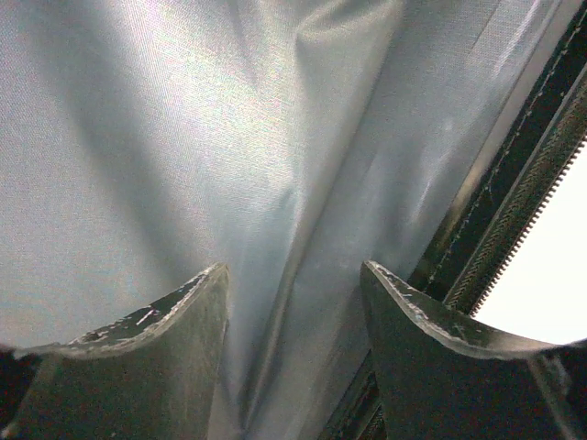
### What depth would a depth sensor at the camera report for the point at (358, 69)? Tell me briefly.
Roughly 13.9 cm.

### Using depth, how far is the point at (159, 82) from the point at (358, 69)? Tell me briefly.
Roughly 8.2 cm in a straight line.

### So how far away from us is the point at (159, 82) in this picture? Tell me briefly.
15.0 cm, roughly.

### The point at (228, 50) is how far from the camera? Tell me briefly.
It's about 14.7 cm away.

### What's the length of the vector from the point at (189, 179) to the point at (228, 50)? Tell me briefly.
Roughly 5.6 cm.

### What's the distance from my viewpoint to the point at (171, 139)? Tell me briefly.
15.5 cm from the camera.

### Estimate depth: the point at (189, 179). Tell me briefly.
I'd say 15.8 cm.

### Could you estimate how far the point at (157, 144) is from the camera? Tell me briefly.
Somewhere near 15.5 cm.

